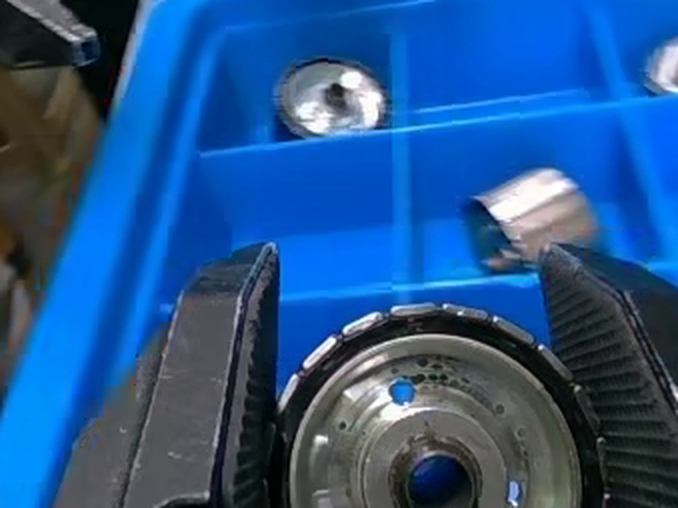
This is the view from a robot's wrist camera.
Tell me: point [471, 19] or point [225, 503], which is nearer the camera?
point [225, 503]

depth of the tenth roller located at [435, 483]
A rough figure will do. Write numbers in words.
eight centimetres

What's the extra depth of point [295, 109] beyond point [339, 503]? A rough figure will do. Write numbers in words.
twelve centimetres

Checking: how far is point [331, 157] from my camera right now? A rough figure will do. Write numbers in words.
nineteen centimetres

